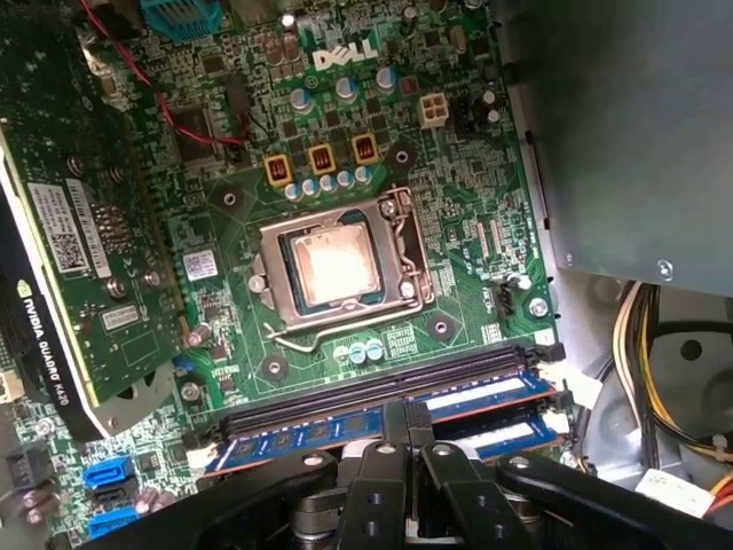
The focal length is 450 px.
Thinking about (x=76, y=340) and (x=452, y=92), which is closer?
(x=76, y=340)

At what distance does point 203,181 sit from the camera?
191mm

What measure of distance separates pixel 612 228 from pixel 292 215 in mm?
121

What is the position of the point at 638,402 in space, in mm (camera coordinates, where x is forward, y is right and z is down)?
(203, 123, 56)

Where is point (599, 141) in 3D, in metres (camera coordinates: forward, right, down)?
(0.148, 0.076, -0.046)

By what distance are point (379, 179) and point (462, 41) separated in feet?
0.213

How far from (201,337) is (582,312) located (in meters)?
0.170

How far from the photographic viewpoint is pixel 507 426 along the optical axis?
0.605ft

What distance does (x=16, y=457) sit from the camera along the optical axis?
0.638 feet

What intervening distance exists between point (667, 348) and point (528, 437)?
0.090 metres

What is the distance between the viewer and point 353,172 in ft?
0.624

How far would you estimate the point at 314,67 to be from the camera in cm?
18.7

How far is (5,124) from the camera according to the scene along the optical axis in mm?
120

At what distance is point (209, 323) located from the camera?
0.197 m

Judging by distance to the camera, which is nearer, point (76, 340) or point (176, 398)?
point (76, 340)

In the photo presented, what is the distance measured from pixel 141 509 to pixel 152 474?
0.015m

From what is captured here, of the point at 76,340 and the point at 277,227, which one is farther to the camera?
the point at 277,227

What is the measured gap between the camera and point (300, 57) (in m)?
0.187

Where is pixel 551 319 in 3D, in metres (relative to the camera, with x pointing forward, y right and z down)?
(0.199, 0.081, 0.017)

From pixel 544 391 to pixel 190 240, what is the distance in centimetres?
15.7

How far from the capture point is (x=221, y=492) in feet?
0.304
